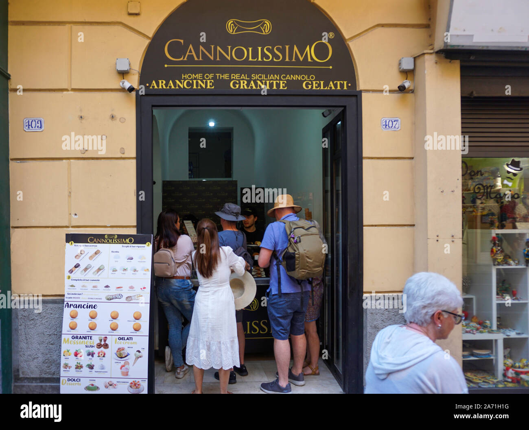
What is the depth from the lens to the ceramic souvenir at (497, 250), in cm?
421.5
